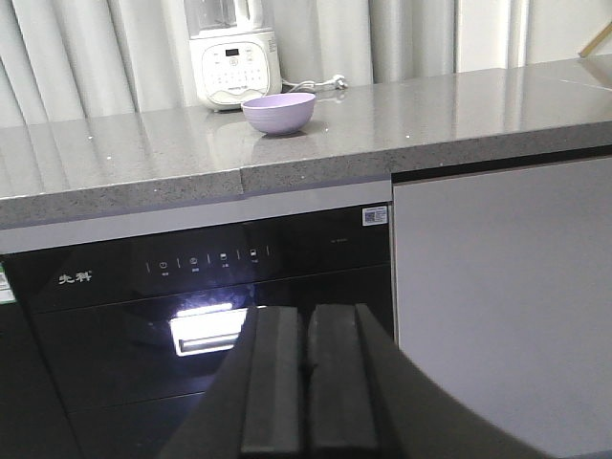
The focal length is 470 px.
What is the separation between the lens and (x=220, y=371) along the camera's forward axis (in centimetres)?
9.0

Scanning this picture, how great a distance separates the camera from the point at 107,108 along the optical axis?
4.165ft

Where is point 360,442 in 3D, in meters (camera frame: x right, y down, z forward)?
(0.008, 0.034, 0.071)

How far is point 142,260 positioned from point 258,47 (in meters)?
0.56

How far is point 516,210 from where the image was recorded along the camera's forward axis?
2.515 feet

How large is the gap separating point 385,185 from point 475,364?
0.40 meters

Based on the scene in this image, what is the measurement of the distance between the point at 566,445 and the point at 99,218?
99.7cm

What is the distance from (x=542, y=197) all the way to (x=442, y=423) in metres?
0.78

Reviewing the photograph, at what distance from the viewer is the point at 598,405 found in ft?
3.10

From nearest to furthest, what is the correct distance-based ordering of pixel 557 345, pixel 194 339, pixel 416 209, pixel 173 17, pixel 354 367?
pixel 354 367 < pixel 416 209 < pixel 194 339 < pixel 557 345 < pixel 173 17

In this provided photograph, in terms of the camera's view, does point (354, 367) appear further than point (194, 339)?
No

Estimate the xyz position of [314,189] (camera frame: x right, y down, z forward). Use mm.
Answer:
(10, -36, 722)

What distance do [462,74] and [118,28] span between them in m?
0.91

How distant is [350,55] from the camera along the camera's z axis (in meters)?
1.27

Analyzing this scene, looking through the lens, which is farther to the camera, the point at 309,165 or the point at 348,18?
the point at 348,18

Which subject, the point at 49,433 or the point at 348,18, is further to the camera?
the point at 348,18

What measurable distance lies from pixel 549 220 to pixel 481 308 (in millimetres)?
186

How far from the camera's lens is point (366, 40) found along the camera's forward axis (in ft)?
4.11

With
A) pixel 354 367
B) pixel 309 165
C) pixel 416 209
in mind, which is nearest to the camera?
pixel 354 367

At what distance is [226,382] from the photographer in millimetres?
85

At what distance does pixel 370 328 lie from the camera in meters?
0.10

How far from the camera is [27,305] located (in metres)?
0.75

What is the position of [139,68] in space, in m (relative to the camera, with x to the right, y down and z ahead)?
(-0.435, -0.374, 1.230)
